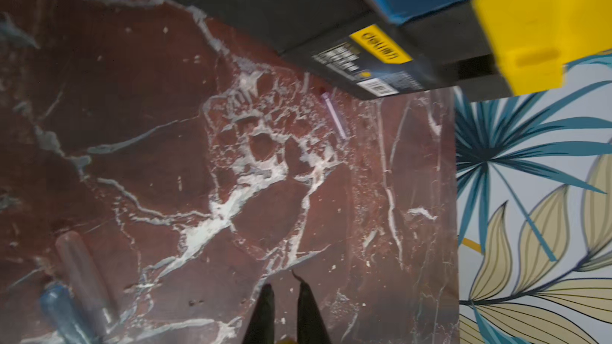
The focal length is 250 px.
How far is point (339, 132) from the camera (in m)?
0.260
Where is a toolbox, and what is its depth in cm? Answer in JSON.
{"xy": [534, 4], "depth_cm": 9.9}
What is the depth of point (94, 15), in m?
0.126
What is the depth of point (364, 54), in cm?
17.8
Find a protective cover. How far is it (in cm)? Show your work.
Location: (81, 276)
Edge pixels: (61, 234), (109, 325)
Span in the image = sqrt((109 - 61)^2 + (325 - 234)^2) = 103 px
Actual span ≈ 4.9 cm
Distance = focal length * actual span / span in the image = 250 * 4.9 / 103 = 11.9 cm
